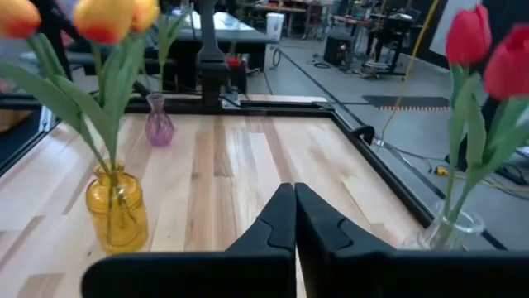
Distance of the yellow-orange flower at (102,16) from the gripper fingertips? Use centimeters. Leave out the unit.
18.7
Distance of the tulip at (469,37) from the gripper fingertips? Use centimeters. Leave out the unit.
23.7
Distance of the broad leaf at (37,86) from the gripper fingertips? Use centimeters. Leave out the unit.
22.2
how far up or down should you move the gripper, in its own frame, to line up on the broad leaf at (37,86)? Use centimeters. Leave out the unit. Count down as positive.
-3.1
